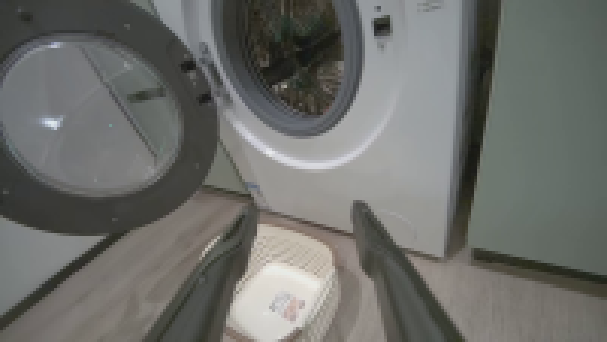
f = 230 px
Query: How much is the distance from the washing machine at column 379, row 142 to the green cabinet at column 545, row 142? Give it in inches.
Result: 8.3
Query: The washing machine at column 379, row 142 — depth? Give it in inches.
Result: 15.9
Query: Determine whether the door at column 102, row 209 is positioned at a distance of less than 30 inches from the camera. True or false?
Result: true
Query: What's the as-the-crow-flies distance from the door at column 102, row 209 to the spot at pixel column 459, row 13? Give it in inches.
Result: 26.2
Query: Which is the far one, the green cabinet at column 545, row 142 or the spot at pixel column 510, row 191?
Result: spot at pixel column 510, row 191
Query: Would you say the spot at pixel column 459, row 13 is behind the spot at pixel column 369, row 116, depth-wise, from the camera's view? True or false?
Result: false
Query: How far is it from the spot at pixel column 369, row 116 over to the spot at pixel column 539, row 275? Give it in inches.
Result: 18.3
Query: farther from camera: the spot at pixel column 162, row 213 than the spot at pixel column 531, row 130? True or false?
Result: true
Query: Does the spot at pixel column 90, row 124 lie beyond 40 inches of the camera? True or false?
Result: false
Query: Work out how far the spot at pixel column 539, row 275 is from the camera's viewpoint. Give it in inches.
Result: 17.2
